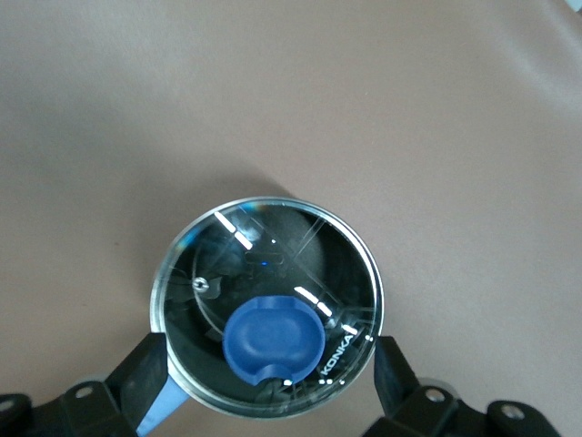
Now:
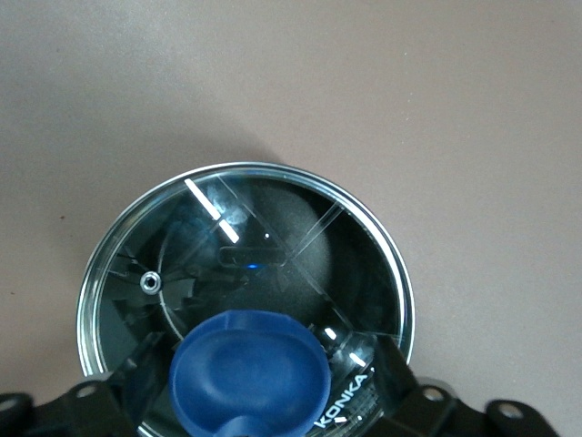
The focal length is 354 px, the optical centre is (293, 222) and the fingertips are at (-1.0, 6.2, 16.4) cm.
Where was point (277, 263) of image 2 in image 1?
[284, 262]
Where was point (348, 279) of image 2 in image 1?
[336, 270]
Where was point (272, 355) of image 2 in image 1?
[287, 324]
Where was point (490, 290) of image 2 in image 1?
[451, 269]
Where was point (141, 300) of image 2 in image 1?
[184, 297]
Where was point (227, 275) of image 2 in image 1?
[249, 273]
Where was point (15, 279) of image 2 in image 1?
[85, 293]
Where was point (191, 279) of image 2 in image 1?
[219, 278]
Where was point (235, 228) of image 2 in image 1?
[250, 241]
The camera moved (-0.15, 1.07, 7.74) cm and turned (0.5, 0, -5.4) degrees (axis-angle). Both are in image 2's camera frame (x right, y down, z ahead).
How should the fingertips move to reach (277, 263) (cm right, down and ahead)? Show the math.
Match in image 1: (284, 262)
Lens distortion: small
With the camera's turn undone = (284, 262) rotated by (-0.5, 0, 5.4) degrees = (280, 264)
Disparity in x = 280 − 277 = 3 px, too small to triangulate
Depth ≈ 24.2 cm
Right of the camera = (x − centre x) × depth / focal length = (277 − 293) × 24.2 / 354 = -1.1 cm
Down from the camera = (y − centre y) × depth / focal length = (263 − 222) × 24.2 / 354 = 2.8 cm
Offset = (right, down, depth) − fingertips = (-1.1, 2.8, 24.2) − (-1.0, 6.2, 16.4) = (-0.1, -3.4, 7.8) cm
Is that point where the fingertips would close? no
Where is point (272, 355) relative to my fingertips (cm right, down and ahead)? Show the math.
Match in image 1: (287, 324)
Lens distortion: small
With the camera's turn undone = (287, 324) rotated by (-0.5, 0, 5.4) degrees = (277, 326)
Disparity in y = 326 − 355 = -29 px
Pixels from centre = 326 − 222 = 104 px
Depth = (focal length × move down − pixels from centre × move ahead) / disparity = (354 × 1.07 − 104 × 7.74) / (-29) = (378.78 − 804.96) / (-29) = -426.18 / (-29) = 14.7 cm
Right of the camera = (x − centre x) × depth / focal length = (272 − 293) × 14.7 / 354 = -0.9 cm
Down from the camera = (y − centre y) × depth / focal length = (355 − 222) × 14.7 / 354 = 5.5 cm
Offset = (right, down, depth) − fingertips = (-0.9, 5.5, 14.7) − (-1.0, 6.2, 16.4) = (0.1, -0.7, -1.7) cm
Is that point where the fingertips would close? yes
